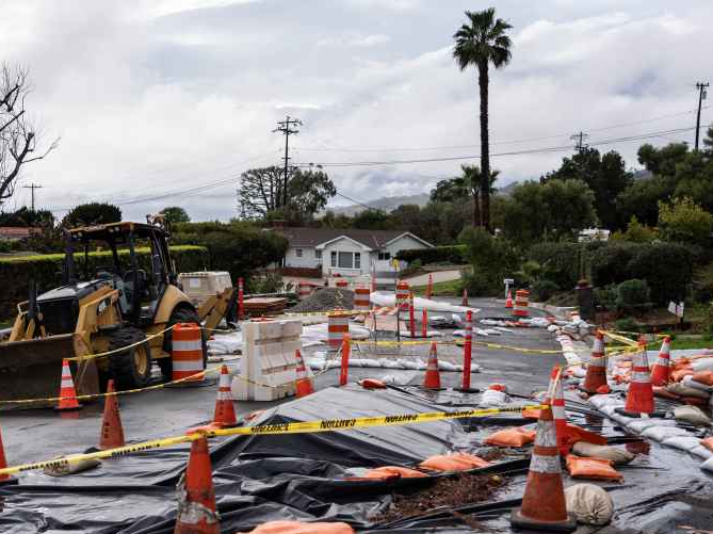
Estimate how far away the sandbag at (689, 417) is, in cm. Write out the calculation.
Endpoints: (673, 410), (710, 421)
Physical size ≈ 41.5 cm
Apparent size = sqrt((710 - 673)^2 + (421 - 410)^2) = 39 px
Focal length ≈ 900 px
Depth = focal length * physical size / apparent size = 900 * 41.5 / 39 = 957.7 cm
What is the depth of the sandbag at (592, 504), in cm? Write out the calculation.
Endpoints: (565, 504), (613, 504)
Physical size ≈ 33.5 cm
Apparent size = 613 - 565 = 48 px
Depth = focal length * physical size / apparent size = 900 * 33.5 / 48 = 628.1 cm
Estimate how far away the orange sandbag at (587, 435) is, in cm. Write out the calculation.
Endpoints: (564, 429), (607, 443)
Physical size ≈ 41.6 cm
Apparent size = sqrt((607 - 564)^2 + (443 - 429)^2) = 45 px
Depth = focal length * physical size / apparent size = 900 * 41.6 / 45 = 832.0 cm
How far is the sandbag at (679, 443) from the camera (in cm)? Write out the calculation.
Endpoints: (662, 443), (701, 446)
Physical size ≈ 36.6 cm
Apparent size = sqrt((701 - 662)^2 + (446 - 443)^2) = 39 px
Depth = focal length * physical size / apparent size = 900 * 36.6 / 39 = 844.6 cm
